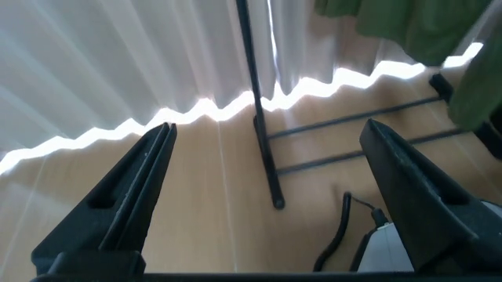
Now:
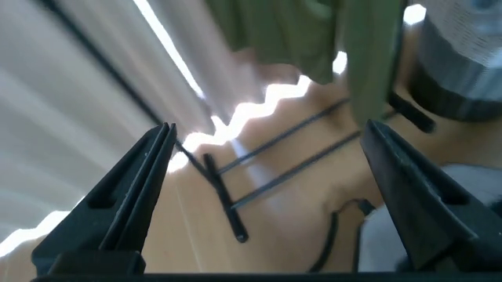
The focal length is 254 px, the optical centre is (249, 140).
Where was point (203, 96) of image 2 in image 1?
[275, 58]
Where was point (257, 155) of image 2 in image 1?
[308, 132]
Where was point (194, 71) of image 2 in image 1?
[279, 28]
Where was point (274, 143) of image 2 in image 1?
[329, 125]
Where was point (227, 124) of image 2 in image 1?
[286, 93]
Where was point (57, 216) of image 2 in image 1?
[97, 135]
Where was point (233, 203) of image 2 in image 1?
[275, 170]
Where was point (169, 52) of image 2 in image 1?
[265, 0]
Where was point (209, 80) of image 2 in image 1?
[289, 42]
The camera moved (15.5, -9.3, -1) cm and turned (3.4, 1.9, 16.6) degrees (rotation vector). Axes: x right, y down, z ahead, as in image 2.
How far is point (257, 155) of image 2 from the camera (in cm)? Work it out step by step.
In image 1: (308, 132)
Lens distortion: small
Corrected for the turn = (308, 132) rotated by (-3.4, -1.9, -16.6) degrees = (297, 132)
Shift in x = 297 − 257 = 40 px
Pixels from centre = 297 − 249 = 48 px
Depth = (focal length × move right − pixels from centre × move ahead) ÷ shift = (254 × 15.5 − 48 × (-1)) ÷ 40 = (3937 − (-48)) ÷ 40 = 3985 ÷ 40 = 99.6 cm
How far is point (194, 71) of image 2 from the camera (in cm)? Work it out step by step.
In image 1: (279, 28)
Lens distortion: small
Corrected for the turn = (279, 28) rotated by (-3.4, -1.9, -16.6) degrees = (240, 43)
Shift in x = 240 − 194 = 46 px
Pixels from centre = 240 − 249 = -9 px
Depth = (focal length × move right − pixels from centre × move ahead) ÷ shift = (254 × 15.5 − (-9) × (-1)) ÷ 46 = (3937 − 9) ÷ 46 = 3928 ÷ 46 = 85.4 cm
